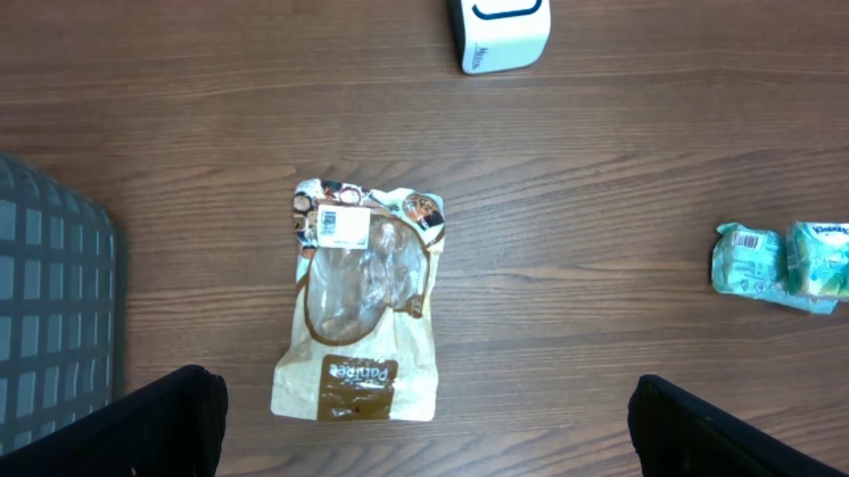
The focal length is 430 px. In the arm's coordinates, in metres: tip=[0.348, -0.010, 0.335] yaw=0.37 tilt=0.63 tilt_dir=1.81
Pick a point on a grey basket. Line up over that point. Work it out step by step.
Grey basket: pixel (63, 276)
Where the gripper would land: (395, 330)
Offset right in the picture ≈ -0.248 m
Offset up in the picture ≈ 0.039 m
Picture right, in the arm's axes = (cos(yaw), sin(yaw)) = (cos(0.37), sin(0.37)) = (0.932, 0.362)
Picture up, in the arm's axes = (-sin(yaw), cos(yaw)) = (-0.362, 0.932)
Move = offset right · picture right + offset up · picture up = -0.248 · (0.932, 0.362) + 0.039 · (-0.362, 0.932) = (-0.245, -0.053) m
New position = tip + move = (0.348, -0.010) + (-0.245, -0.053) = (0.103, -0.063) m
Length of the move = √((-0.245)² + (-0.053)²) = 0.251 m
Lined up before moving (within 0.02 m)? 0.251 ≥ 0.02, so no
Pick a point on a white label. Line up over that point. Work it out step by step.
White label: pixel (342, 220)
Where the gripper would land: (395, 330)
Offset right in the picture ≈ -0.052 m
Offset up in the picture ≈ 0.102 m
Picture right, in the arm's axes = (cos(yaw), sin(yaw)) = (cos(0.37), sin(0.37)) = (0.932, 0.362)
Picture up, in the arm's axes = (-sin(yaw), cos(yaw)) = (-0.362, 0.932)
Move = offset right · picture right + offset up · picture up = -0.052 · (0.932, 0.362) + 0.102 · (-0.362, 0.932) = (-0.085, 0.076) m
New position = tip + move = (0.348, -0.010) + (-0.085, 0.076) = (0.263, 0.066) m
Length of the move = √((-0.085)² + 0.076²) = 0.114 m
Lined up before moving (within 0.02 m)? 0.114 ≥ 0.02, so no
